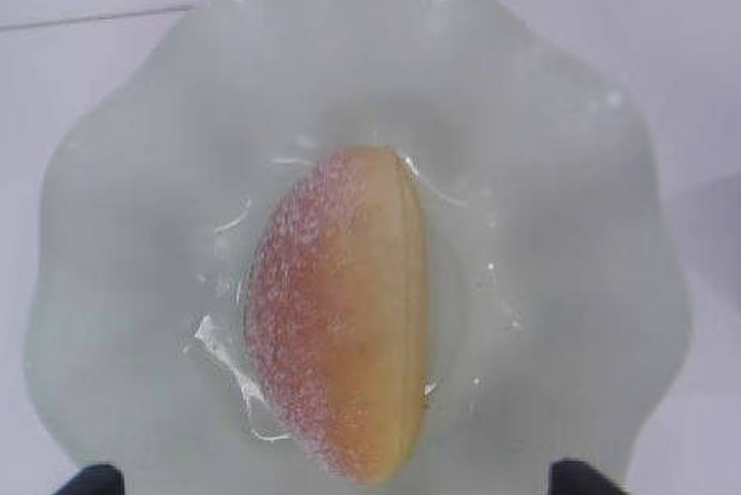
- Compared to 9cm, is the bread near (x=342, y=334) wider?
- No.
